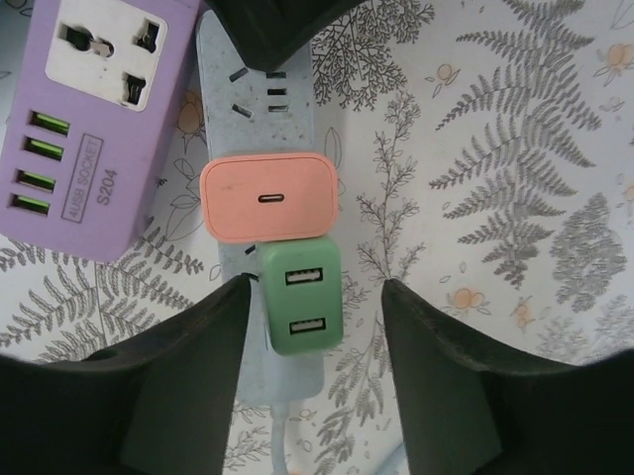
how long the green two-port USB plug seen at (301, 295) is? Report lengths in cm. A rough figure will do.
4

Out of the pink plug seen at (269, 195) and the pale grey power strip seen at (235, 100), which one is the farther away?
pale grey power strip

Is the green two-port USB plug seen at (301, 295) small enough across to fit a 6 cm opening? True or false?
True

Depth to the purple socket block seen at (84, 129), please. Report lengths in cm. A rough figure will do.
14

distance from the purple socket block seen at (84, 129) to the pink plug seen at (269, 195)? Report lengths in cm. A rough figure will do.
8

